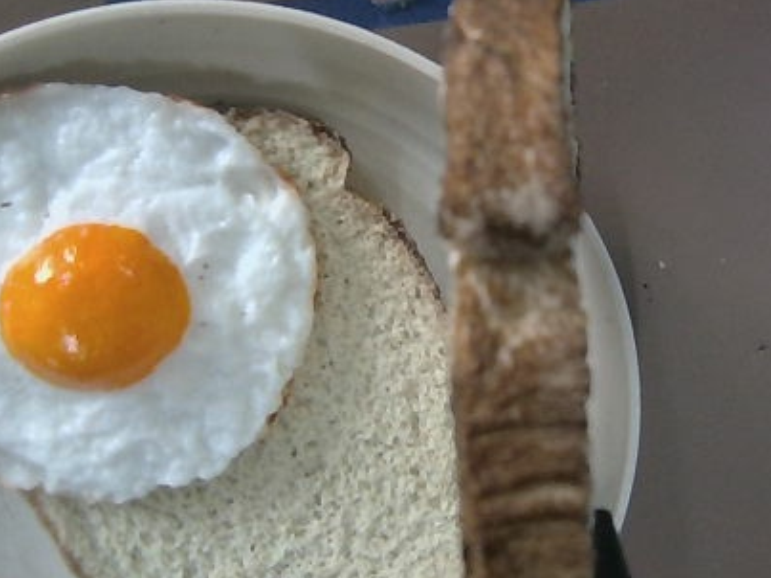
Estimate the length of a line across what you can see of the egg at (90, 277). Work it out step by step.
Physical size ≈ 8.8 cm
Edge pixels: (90, 87), (90, 498)
Size in pixels = 498 - 87 = 411 px
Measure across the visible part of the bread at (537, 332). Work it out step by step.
Physical size ≈ 1.5 cm
Edge pixels: (452, 337), (584, 330)
Size in pixels = √((584 - 452)² + (337 - 330)²) = 132 px
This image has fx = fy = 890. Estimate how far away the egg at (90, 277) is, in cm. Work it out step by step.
Distance from the camera = focal length × physical size / size in pixels = 890 × 8.8 / 411 = 19.1 cm
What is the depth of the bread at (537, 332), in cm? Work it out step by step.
Distance from the camera = focal length × physical size / size in pixels = 890 × 1.5 / 132 = 10.1 cm
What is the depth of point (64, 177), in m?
0.182
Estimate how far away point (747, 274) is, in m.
0.250
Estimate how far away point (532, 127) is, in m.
0.106
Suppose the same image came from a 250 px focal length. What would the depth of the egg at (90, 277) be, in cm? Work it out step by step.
Distance from the camera = focal length × physical size / size in pixels = 250 × 8.8 / 411 = 5.4 cm
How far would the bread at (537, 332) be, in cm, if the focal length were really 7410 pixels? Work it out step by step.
Distance from the camera = focal length × physical size / size in pixels = 7410 × 1.5 / 132 = 84.2 cm
